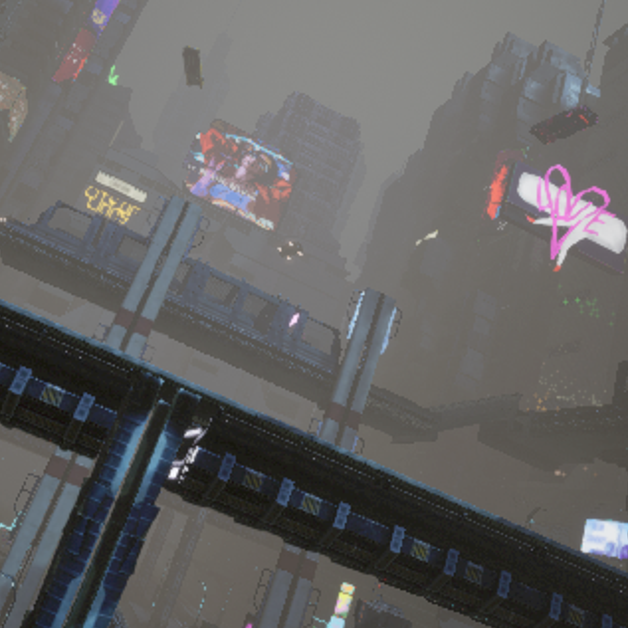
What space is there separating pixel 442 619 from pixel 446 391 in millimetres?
41183

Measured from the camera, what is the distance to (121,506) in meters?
14.4

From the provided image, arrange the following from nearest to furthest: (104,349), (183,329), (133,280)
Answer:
(104,349) < (133,280) < (183,329)

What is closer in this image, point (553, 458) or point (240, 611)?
point (553, 458)

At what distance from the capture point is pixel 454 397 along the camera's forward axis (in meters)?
79.0

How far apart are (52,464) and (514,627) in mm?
25064

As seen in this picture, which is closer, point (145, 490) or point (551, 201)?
point (145, 490)

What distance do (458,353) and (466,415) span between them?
38.7 meters

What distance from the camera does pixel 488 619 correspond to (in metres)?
15.4

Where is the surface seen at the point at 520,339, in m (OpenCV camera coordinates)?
(23.98, 2.98, 81.65)

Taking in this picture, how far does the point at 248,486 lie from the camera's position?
13.1 m

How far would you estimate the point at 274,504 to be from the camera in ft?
43.3

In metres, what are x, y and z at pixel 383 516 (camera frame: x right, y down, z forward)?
(1.37, 4.37, 14.35)

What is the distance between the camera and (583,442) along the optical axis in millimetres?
44737

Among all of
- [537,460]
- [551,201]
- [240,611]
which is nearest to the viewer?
[537,460]

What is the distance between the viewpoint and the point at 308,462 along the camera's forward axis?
1349cm

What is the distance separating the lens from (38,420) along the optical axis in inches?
474

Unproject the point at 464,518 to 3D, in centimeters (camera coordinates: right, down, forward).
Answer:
(312, 442, 1468)

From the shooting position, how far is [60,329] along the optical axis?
11.6 meters

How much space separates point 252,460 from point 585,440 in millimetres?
36099

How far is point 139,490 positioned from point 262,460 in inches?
104

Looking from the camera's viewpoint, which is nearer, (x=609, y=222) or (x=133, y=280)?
(x=133, y=280)

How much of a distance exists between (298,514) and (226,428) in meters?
2.45
